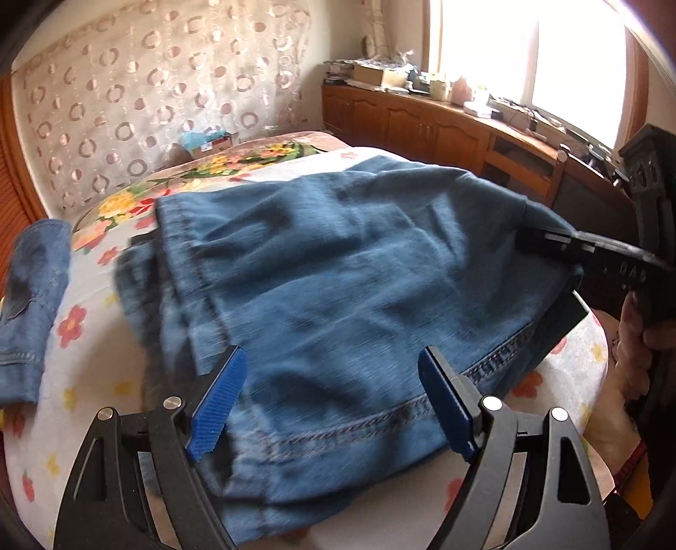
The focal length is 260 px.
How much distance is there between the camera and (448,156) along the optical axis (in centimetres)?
120.7

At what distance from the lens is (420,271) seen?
6.60 inches

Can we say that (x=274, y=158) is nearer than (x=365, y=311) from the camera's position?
No

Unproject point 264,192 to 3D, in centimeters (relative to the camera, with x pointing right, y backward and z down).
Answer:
(-5.9, -21.5, -7.9)

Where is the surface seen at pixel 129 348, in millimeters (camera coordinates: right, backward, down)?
(-173, -168, 56)

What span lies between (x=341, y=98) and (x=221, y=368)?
83.88 inches

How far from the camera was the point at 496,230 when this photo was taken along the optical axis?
0.173 meters

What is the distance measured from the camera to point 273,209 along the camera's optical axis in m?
0.191

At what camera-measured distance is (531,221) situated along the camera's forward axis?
15.6 cm

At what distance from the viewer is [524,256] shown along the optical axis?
160 mm

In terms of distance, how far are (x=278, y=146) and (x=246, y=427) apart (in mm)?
1423

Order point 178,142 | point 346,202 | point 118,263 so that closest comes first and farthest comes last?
1. point 118,263
2. point 346,202
3. point 178,142

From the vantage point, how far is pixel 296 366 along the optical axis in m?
0.126

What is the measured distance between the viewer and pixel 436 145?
1.236 m

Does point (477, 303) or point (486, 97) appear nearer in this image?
point (477, 303)

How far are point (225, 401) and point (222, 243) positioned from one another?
0.372 ft

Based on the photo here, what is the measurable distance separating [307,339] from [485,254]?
0.144m

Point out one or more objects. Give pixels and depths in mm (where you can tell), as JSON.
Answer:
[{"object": "blue denim pants", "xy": [338, 288], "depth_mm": 160}, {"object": "bed", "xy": [85, 381]}]
